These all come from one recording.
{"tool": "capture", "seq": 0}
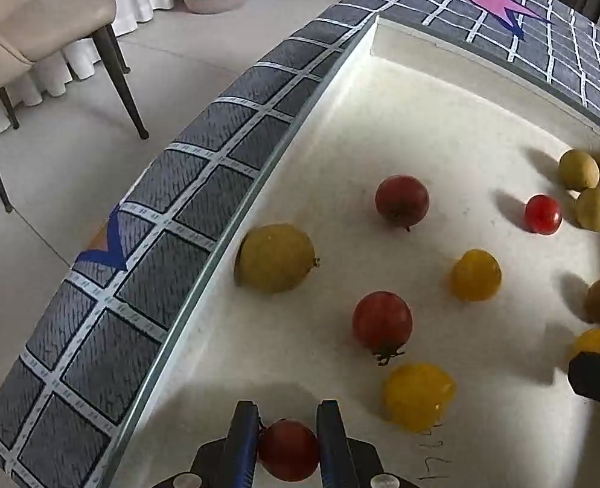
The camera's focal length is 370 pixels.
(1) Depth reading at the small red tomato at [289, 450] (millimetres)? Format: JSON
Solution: {"value_mm": 99}
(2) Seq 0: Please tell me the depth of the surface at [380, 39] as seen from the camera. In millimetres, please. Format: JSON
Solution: {"value_mm": 223}
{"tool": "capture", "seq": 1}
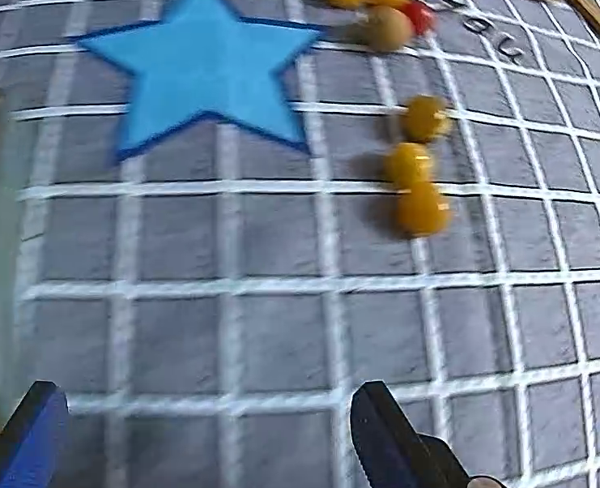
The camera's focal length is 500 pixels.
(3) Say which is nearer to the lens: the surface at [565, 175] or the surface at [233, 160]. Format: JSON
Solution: {"value": "surface at [233, 160]"}
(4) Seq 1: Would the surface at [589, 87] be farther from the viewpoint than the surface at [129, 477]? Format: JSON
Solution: {"value": true}
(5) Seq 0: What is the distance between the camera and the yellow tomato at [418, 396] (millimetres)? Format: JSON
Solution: {"value_mm": 107}
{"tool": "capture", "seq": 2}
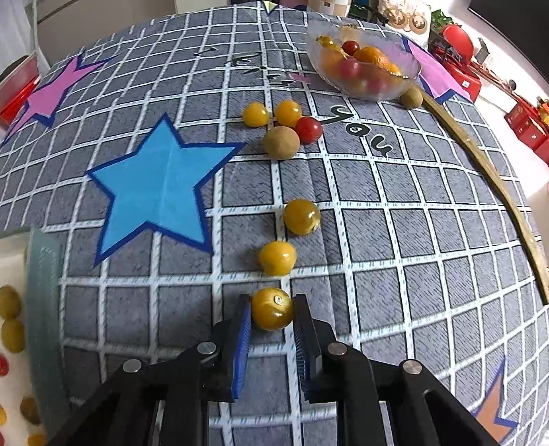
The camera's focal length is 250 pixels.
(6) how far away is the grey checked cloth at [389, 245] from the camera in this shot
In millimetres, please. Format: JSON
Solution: {"value_mm": 154}
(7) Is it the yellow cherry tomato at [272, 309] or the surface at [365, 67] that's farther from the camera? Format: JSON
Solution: {"value": "surface at [365, 67]"}
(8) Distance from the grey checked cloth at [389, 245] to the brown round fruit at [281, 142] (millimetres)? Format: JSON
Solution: {"value_mm": 101}
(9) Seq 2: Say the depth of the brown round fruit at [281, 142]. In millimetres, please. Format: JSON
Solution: {"value_mm": 160}
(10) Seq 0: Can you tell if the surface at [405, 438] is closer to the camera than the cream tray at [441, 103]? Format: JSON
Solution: {"value": true}
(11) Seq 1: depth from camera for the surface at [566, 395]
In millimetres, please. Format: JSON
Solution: {"value_mm": 190}
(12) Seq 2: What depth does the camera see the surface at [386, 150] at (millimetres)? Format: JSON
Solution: {"value_mm": 192}
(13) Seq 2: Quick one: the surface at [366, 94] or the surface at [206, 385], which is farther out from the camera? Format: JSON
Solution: {"value": "surface at [366, 94]"}
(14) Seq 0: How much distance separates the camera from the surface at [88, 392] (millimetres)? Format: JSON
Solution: {"value_mm": 122}
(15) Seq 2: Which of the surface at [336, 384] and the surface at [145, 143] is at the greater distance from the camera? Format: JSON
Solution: {"value": "surface at [145, 143]"}
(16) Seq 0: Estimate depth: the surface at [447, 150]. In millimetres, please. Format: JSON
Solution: {"value_mm": 190}
